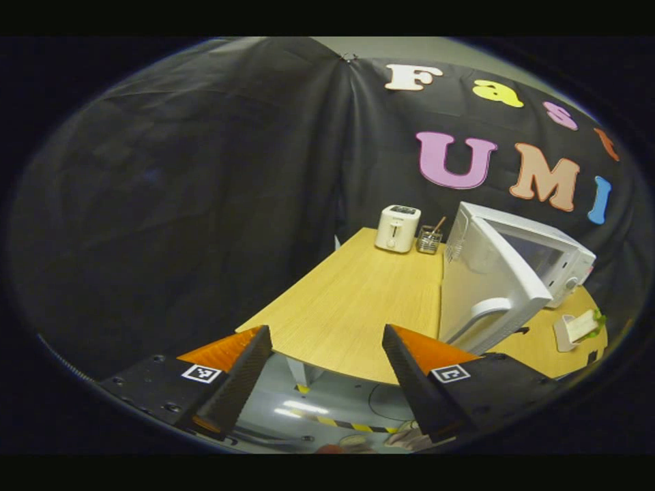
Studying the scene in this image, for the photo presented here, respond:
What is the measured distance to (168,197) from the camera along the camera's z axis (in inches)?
13.30

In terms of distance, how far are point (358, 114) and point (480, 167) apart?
539 mm

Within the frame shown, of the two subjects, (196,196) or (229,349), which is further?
(196,196)

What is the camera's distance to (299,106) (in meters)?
0.54

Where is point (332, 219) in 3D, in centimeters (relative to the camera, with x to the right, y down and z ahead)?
(2.2, -12.7, 94.4)

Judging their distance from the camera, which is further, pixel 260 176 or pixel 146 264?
pixel 260 176

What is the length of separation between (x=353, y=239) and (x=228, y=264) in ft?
1.48

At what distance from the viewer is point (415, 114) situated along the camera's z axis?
2.174ft

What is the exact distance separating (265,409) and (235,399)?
2.442 feet

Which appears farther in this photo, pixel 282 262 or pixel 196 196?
pixel 282 262

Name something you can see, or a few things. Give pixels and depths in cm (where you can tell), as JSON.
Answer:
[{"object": "door", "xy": [482, 286], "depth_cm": 25.9}, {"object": "wire holder", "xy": [429, 240]}, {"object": "white toaster", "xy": [398, 228], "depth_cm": 66.0}, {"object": "sandwich", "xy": [581, 324]}]

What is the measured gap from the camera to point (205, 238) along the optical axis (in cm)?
44.7

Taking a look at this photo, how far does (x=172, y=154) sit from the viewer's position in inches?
12.23

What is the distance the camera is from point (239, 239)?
536 millimetres

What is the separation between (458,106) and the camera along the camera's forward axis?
56.0cm

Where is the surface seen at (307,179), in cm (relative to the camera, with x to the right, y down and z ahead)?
(-6.8, -25.6, 70.3)

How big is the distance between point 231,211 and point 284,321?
321mm

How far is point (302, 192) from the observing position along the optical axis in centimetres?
69.6
